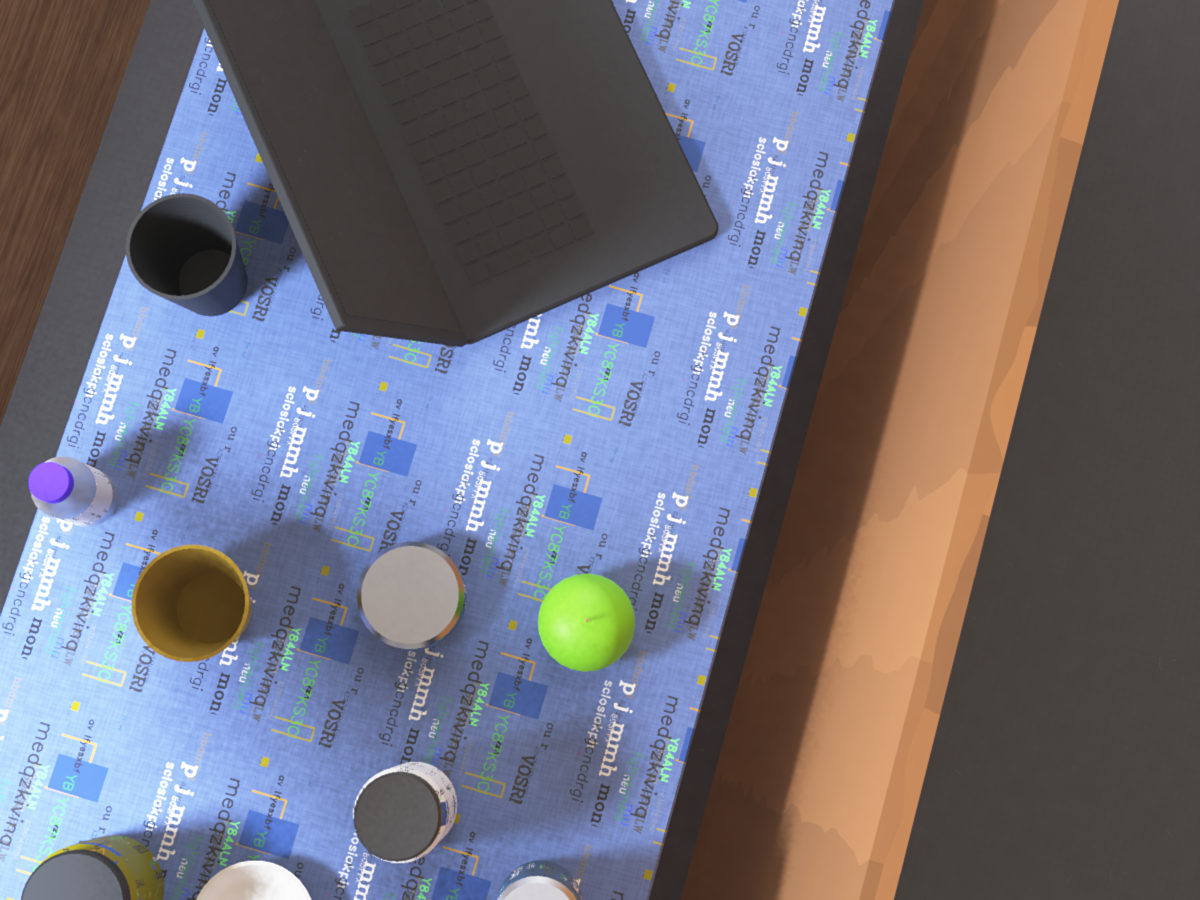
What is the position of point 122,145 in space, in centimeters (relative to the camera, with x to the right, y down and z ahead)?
(-64.5, -41.1, 214.6)

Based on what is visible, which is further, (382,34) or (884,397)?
(884,397)

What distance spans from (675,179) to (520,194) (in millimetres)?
131

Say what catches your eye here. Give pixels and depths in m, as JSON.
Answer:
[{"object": "laptop", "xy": [458, 155], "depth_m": 1.333}, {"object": "can", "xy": [411, 596], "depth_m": 1.254}]

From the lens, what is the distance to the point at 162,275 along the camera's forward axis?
128.6 cm

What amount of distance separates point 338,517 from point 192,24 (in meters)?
1.137

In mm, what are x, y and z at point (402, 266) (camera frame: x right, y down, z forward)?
(-156, -145, 1254)

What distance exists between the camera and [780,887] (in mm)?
1257

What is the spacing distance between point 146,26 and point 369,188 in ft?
3.516

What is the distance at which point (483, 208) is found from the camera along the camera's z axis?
1.328m

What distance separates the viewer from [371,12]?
1.353 m

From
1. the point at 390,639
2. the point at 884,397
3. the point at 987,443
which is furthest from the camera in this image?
the point at 884,397

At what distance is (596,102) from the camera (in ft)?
4.408

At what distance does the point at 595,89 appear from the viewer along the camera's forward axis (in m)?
1.345

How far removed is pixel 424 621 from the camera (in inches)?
49.25

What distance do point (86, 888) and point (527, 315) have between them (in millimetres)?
555

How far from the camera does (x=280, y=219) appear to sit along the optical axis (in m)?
1.336

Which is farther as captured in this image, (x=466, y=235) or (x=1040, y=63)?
(x=466, y=235)
